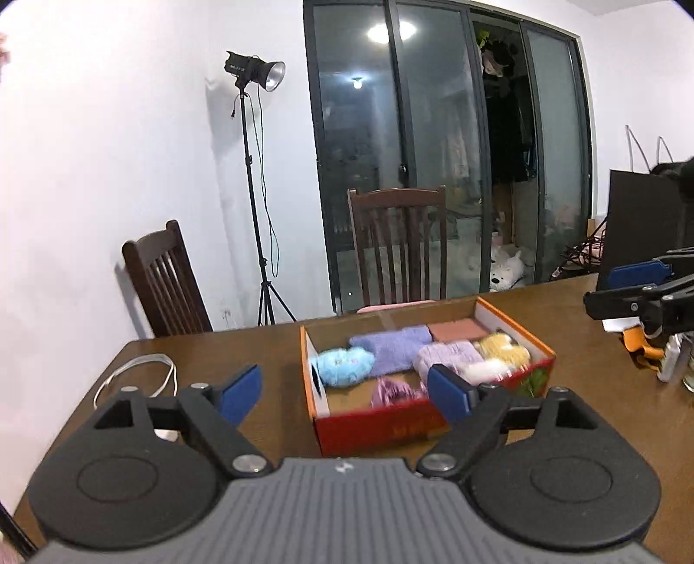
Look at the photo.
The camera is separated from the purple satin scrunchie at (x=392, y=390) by 0.400 m.
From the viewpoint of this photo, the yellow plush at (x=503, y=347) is 0.430 m away.
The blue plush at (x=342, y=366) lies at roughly 0.463 m from the camera.
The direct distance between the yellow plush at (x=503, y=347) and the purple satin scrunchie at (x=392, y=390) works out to 0.178 m.
